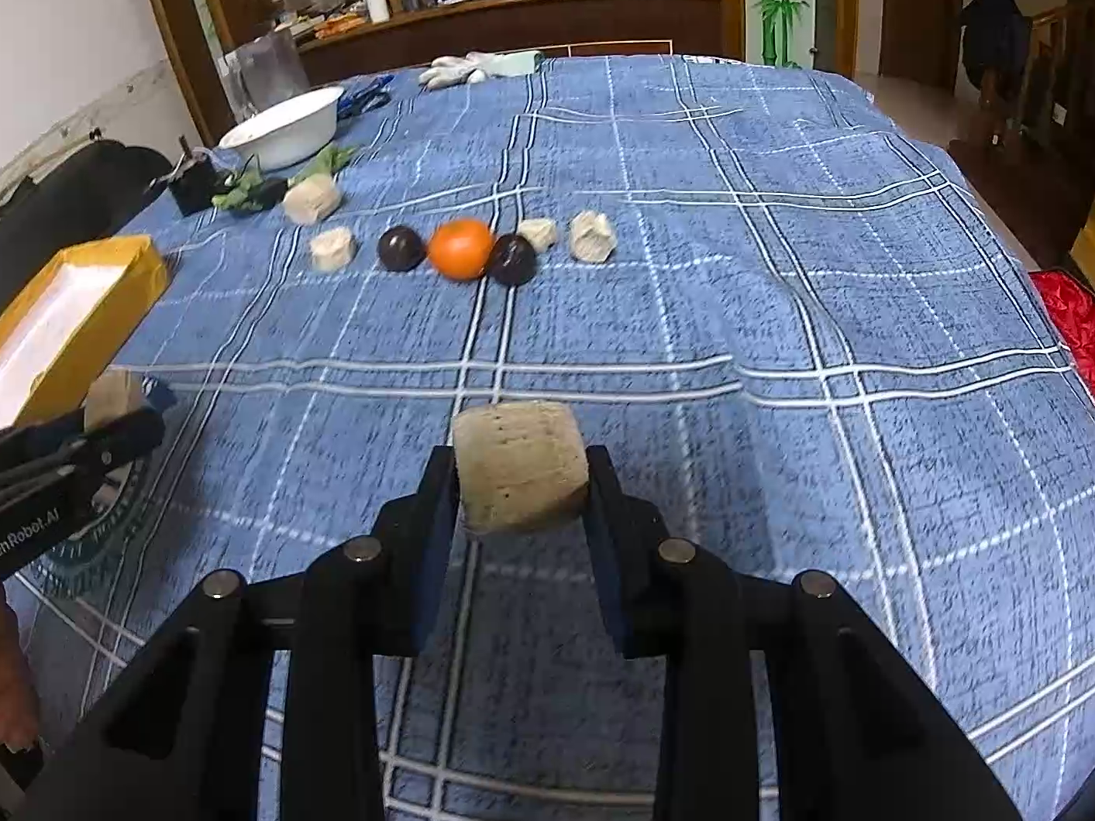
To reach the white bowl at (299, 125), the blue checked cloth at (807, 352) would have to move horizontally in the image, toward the left.
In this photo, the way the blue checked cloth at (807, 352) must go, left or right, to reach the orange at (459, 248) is left.
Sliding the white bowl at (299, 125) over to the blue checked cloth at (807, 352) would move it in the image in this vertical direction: down.
